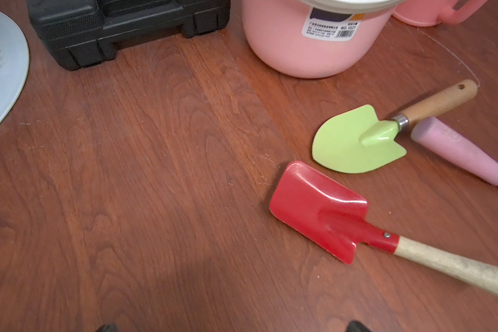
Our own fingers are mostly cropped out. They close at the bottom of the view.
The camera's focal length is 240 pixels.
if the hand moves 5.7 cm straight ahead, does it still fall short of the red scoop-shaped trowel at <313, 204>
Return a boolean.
True
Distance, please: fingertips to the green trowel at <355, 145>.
24.0 cm.
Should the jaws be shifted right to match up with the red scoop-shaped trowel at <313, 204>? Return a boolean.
True
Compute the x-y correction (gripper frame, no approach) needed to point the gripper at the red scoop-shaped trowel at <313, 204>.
Right 7.9 cm / down 2.4 cm.
